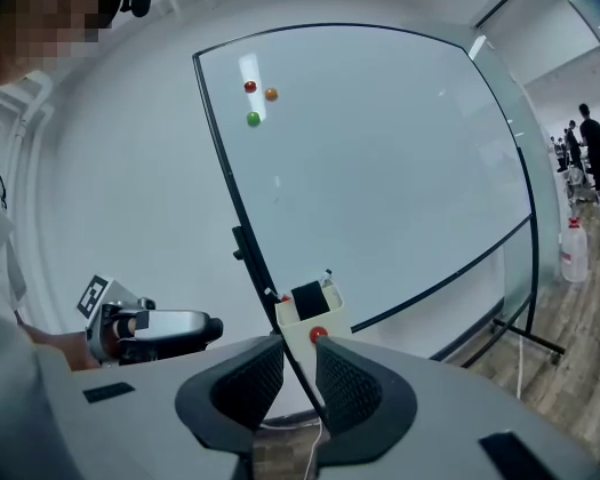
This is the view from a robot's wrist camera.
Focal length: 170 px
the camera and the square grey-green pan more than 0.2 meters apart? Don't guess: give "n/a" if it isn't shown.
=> n/a
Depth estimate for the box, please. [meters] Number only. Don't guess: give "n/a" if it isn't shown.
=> 0.264
